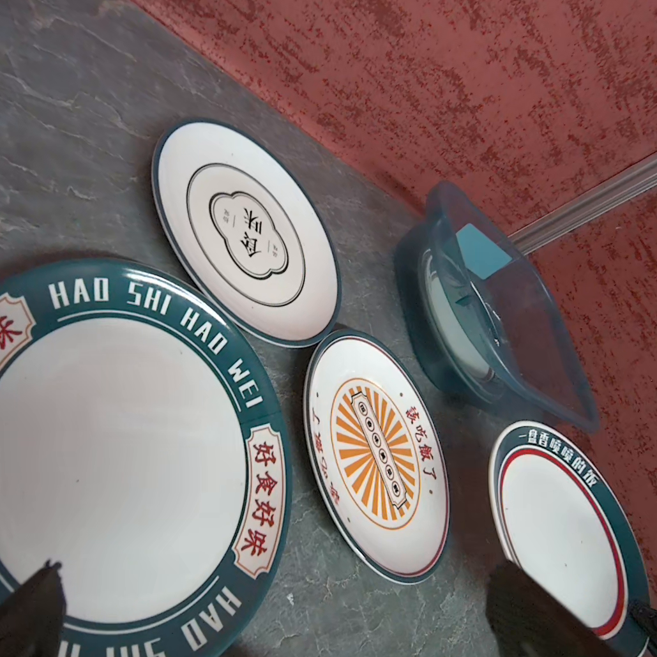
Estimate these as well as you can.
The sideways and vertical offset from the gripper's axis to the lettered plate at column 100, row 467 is 8 cm to the left and 5 cm down.
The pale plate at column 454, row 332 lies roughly 38 cm from the fingertips.
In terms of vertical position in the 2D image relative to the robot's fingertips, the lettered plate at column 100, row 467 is further up.
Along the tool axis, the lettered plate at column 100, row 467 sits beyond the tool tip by 9 cm.
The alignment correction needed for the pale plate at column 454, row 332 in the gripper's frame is 18 cm to the right and 10 cm down.
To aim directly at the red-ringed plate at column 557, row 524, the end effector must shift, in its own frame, down.
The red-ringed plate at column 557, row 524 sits 39 cm from the gripper's fingertips.
